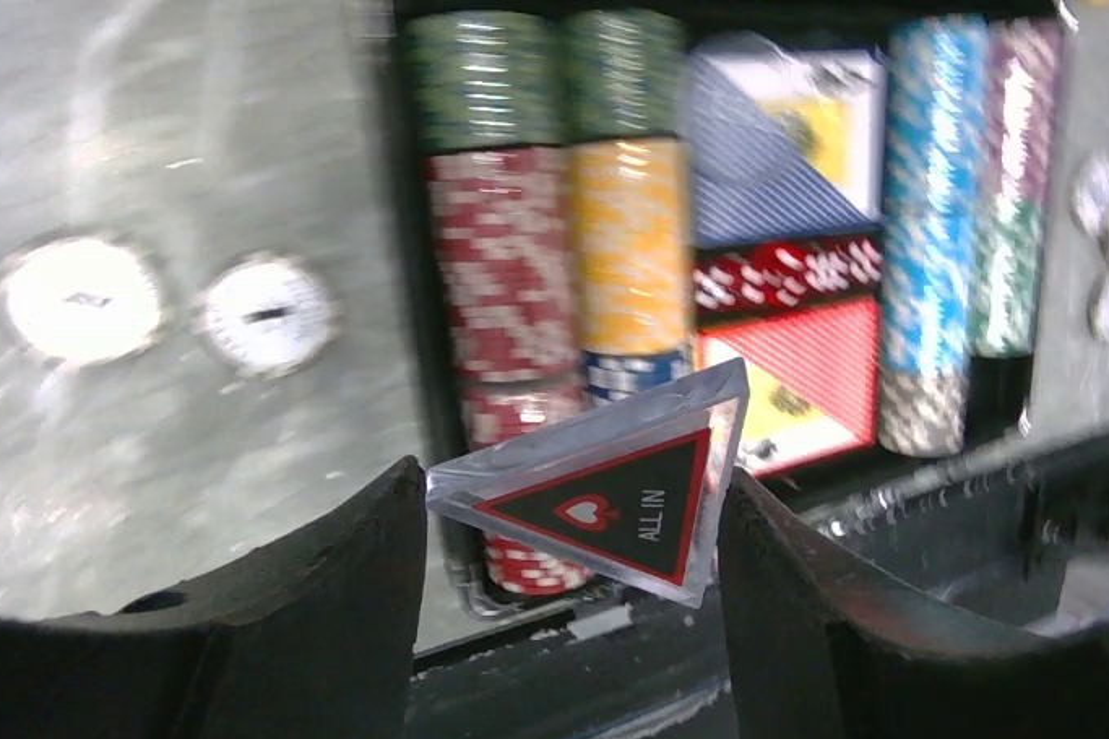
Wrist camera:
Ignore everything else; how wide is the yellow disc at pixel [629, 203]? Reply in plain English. Probably around 36 mm.
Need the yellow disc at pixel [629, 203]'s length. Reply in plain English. I'd put the yellow disc at pixel [629, 203] at 66 mm.
